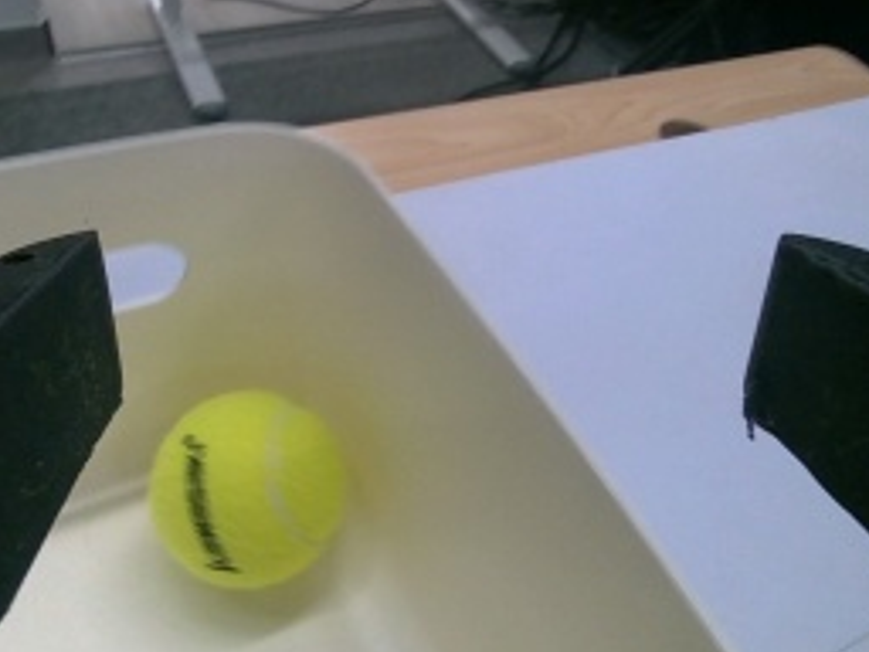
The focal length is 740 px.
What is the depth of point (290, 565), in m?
0.246
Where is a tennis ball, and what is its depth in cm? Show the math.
Pixel: (249, 477)
Endpoints: (151, 489), (344, 489)
Apparent size = 344 - 151 = 193 px
Physical size: about 6.4 cm
Depth = focal length * physical size / apparent size = 740 * 6.4 / 193 = 24.5 cm
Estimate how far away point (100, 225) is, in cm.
21.8
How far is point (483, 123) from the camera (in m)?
0.528
